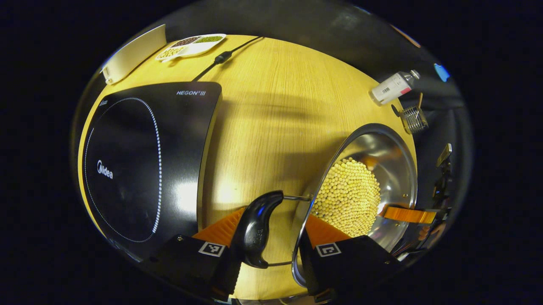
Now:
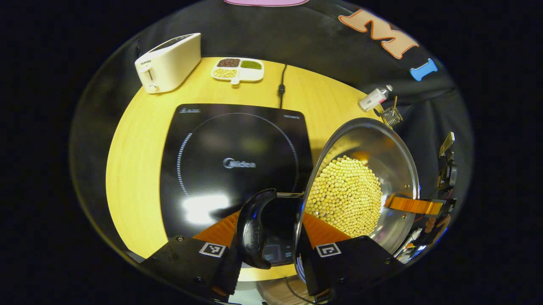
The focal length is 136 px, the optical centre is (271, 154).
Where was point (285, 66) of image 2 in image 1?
[260, 38]
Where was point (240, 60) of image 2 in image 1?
[200, 37]
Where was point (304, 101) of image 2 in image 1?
[266, 73]
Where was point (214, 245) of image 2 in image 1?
on the gripper
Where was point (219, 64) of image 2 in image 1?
[173, 45]
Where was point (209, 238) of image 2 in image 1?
on the gripper
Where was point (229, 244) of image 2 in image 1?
on the gripper
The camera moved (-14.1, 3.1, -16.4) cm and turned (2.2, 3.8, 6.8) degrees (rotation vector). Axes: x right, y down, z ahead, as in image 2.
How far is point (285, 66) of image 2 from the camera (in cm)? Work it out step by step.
Match in image 1: (260, 38)
Lens distortion: too large to triangulate
Depth by eye: about 40.7 cm
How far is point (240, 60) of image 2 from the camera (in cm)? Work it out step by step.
Match in image 1: (200, 37)
Lens distortion: too large to triangulate
Depth by eye: about 34.7 cm
